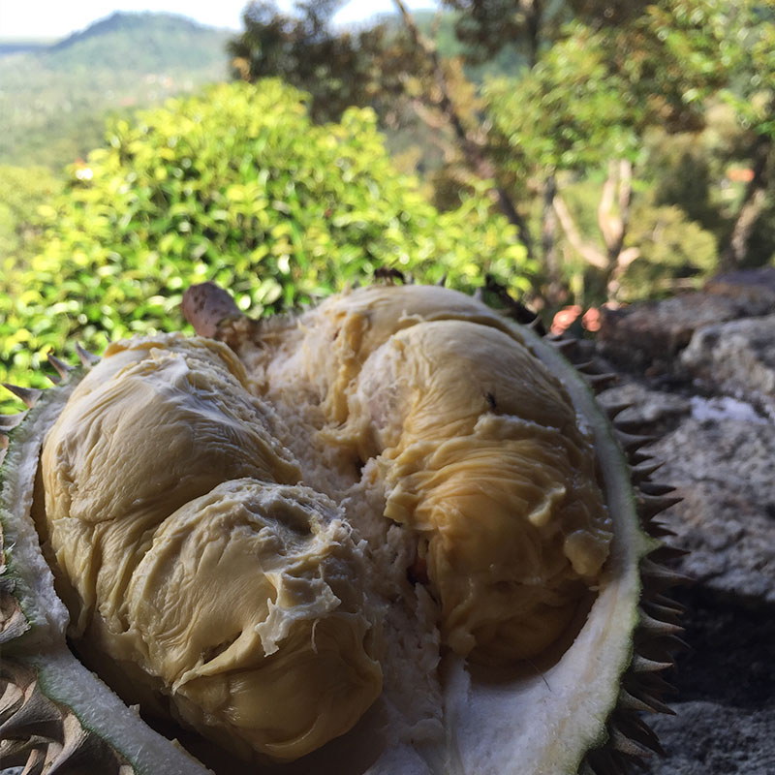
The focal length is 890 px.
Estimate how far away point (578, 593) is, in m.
0.243
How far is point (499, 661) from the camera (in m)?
0.241
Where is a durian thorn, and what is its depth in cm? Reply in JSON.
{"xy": [643, 702], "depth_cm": 22.4}
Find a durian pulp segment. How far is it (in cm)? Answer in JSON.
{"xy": [207, 553], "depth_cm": 20.8}
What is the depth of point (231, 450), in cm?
23.0
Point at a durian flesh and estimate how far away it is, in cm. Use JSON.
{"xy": [325, 518], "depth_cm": 23.1}
